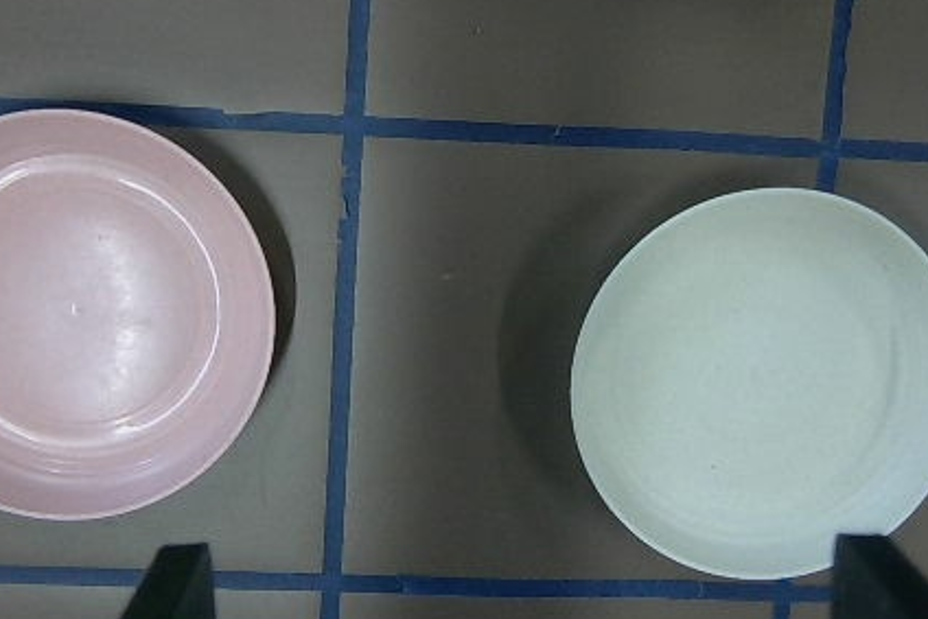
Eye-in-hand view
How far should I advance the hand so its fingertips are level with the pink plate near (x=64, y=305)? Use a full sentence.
Measured along the approach axis, the fingertips are short of the pink plate near (x=64, y=305) by 34.5 centimeters.
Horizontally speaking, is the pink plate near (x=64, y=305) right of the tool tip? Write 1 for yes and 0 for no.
0
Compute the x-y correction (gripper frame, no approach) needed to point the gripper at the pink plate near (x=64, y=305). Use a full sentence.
The alignment correction needed for the pink plate near (x=64, y=305) in the end effector's frame is 20.2 centimeters to the left and 3.5 centimeters down.
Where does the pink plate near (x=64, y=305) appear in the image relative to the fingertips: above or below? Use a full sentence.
The pink plate near (x=64, y=305) appears above the fingertips in the image.
